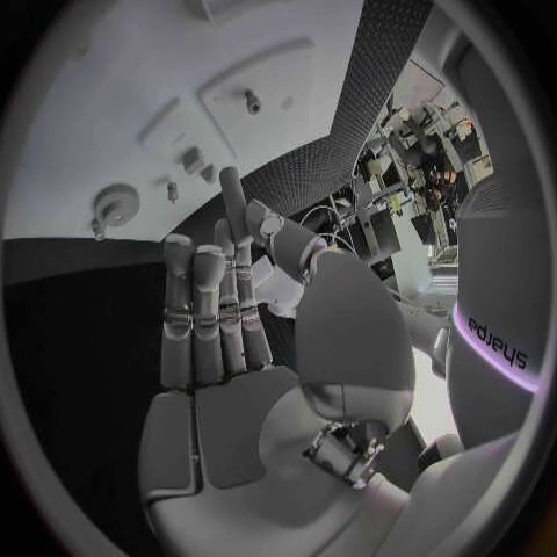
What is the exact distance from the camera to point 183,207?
239 mm

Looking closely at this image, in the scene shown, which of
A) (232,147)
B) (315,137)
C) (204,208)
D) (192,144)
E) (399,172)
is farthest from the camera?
(399,172)

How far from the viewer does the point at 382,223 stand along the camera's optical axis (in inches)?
41.40

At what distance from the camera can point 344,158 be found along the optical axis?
33.7 centimetres

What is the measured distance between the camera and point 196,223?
1.067ft

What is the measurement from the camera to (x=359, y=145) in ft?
0.972

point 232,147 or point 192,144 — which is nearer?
point 192,144

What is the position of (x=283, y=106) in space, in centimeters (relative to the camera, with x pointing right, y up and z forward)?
(1.1, 16.2, 14.1)

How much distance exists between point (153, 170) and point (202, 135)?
0.221 feet

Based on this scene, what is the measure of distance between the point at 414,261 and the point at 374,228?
2162 mm

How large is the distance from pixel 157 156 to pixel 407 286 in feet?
11.616

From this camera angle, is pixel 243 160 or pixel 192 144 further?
pixel 243 160

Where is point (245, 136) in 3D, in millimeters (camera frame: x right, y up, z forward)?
(-37, 145, 166)

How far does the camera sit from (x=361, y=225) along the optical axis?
112.5 centimetres

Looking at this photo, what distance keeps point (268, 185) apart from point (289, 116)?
6.68 inches

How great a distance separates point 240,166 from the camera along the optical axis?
22.1cm

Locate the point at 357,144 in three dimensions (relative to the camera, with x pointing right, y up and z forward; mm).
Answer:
(200, 256, 290)

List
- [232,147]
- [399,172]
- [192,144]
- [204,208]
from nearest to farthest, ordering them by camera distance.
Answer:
[192,144] → [232,147] → [204,208] → [399,172]

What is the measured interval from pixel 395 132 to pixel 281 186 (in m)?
2.324

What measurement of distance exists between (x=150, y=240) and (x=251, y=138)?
0.269 m

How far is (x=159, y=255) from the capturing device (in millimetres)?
358

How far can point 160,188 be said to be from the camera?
0.544 ft

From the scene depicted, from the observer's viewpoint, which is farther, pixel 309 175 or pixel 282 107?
pixel 309 175
